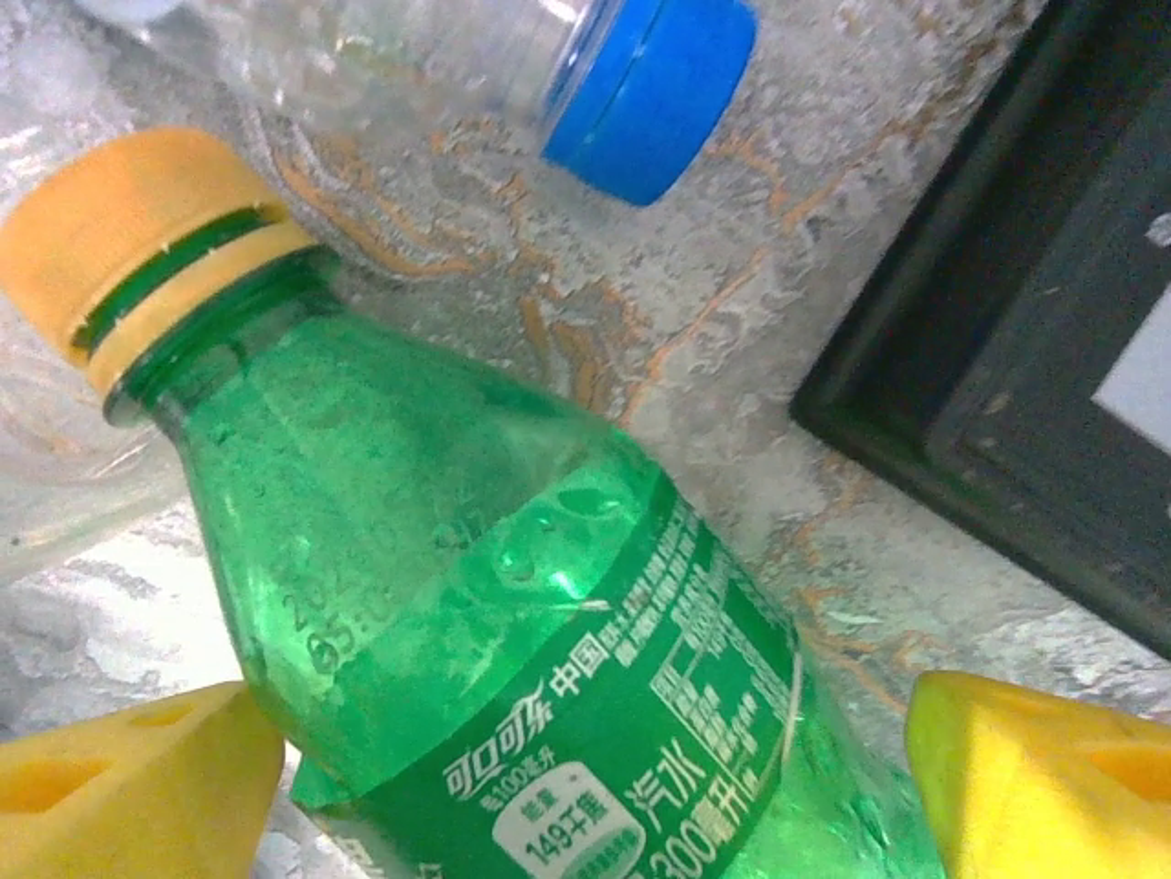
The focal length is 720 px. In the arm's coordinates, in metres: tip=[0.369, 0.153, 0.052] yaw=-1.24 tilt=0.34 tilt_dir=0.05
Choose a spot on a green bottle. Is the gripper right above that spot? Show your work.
Green bottle: pixel (522, 669)
Spot straight below the gripper: (596, 711)
Gap right in the picture ≈ -0.009 m
Gap up in the picture ≈ 0.017 m
Picture right, in the arm's axes = (cos(yaw), sin(yaw)) = (cos(-1.24), sin(-1.24)) = (0.325, -0.946)
Picture up, in the arm's axes = (-sin(yaw), cos(yaw)) = (0.946, 0.325)
Move = gap right × picture right + gap up × picture up = -0.009 × (0.325, -0.946) + 0.017 × (0.946, 0.325) = (0.013, 0.014) m
Target = tip + move = (0.369, 0.153) + (0.013, 0.014) = (0.382, 0.167) m
Length of the move = √(0.013² + 0.014²) = 0.019 m
Lined up (within 0.02 m)? 0.019 < 0.02, so yes
